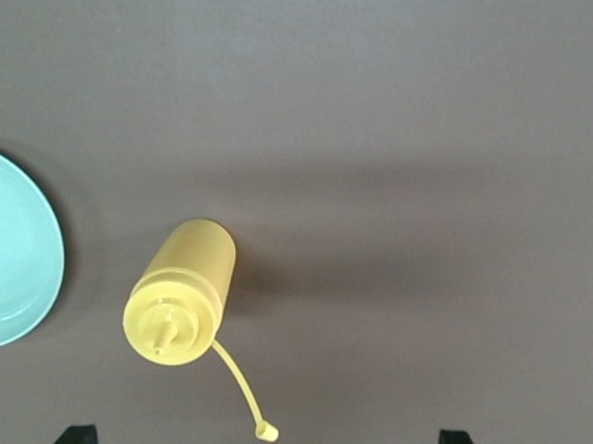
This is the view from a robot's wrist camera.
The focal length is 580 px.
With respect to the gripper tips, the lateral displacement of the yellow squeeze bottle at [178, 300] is 0.075 meters left.
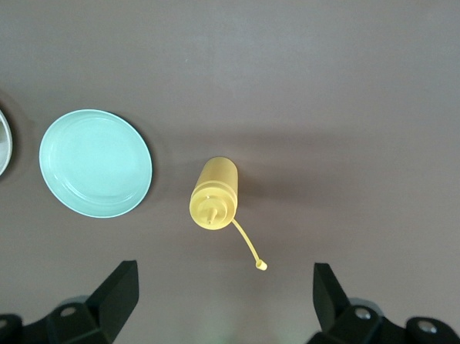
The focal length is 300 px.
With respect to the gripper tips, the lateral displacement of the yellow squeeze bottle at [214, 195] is 0.031 meters left.
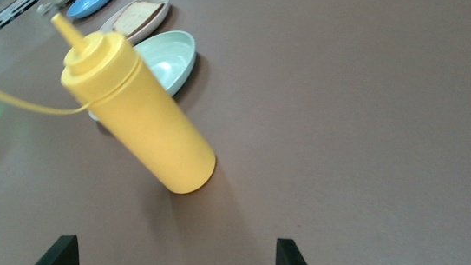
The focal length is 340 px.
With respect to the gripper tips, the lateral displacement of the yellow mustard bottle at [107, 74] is 0.058 meters left.
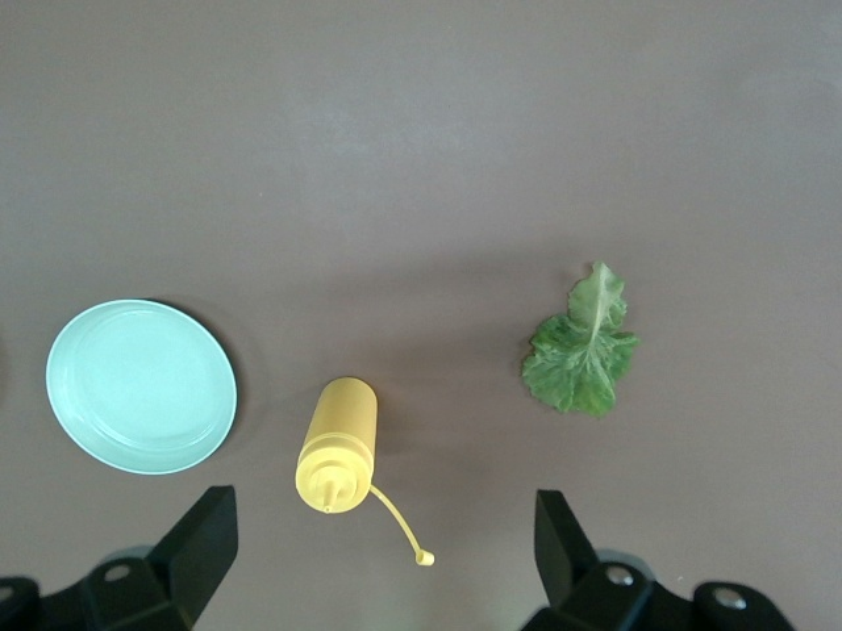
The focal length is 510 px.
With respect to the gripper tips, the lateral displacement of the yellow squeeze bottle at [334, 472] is 0.058 meters left.
